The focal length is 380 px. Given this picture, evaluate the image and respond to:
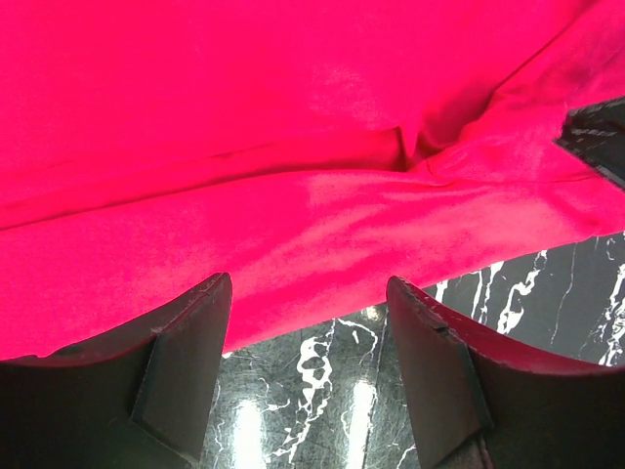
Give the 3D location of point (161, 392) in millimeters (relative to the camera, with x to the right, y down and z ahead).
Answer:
(-34, 34, 83)

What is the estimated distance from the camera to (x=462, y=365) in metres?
0.079

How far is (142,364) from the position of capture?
0.074 meters

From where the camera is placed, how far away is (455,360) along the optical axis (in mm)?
83

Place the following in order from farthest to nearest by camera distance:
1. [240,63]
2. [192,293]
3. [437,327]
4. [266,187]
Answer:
[266,187], [240,63], [192,293], [437,327]

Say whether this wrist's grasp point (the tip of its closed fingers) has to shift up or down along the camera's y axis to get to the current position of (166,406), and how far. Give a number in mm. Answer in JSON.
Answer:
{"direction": "down", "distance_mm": 19}

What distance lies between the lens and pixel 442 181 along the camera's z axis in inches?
9.22

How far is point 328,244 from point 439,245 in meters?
0.080

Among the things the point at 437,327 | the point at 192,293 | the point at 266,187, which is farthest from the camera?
the point at 266,187

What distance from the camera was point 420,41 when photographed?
0.707 feet

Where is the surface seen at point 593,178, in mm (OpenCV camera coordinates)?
(204, -44, 275)

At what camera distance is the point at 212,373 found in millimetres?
125

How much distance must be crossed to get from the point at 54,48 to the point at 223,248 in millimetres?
124

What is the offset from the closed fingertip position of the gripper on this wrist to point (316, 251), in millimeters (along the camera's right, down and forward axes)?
(4, -11, 89)

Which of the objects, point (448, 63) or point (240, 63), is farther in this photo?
point (448, 63)

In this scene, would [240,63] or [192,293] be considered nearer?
[192,293]

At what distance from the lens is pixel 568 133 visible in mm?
214

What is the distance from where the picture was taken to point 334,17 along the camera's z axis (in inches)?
7.85

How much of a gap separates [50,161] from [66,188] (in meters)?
0.014

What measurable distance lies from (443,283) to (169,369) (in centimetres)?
23.4

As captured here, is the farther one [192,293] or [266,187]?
[266,187]

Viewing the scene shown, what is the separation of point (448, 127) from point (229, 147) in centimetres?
13.5

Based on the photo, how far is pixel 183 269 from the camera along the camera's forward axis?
0.219m

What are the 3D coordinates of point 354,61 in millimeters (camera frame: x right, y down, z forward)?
(22, -96, 206)

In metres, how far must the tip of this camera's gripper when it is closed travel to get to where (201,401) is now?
0.056

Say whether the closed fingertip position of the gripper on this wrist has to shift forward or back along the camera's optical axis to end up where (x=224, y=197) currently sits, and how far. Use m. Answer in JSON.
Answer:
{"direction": "forward", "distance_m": 0.065}

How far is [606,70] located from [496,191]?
100 mm
